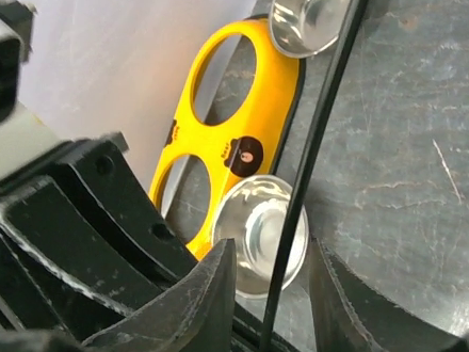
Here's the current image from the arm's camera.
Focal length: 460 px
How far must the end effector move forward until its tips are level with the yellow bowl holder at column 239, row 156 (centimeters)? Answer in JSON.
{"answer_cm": 31.3}
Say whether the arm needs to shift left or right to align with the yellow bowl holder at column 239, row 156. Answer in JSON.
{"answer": "left"}
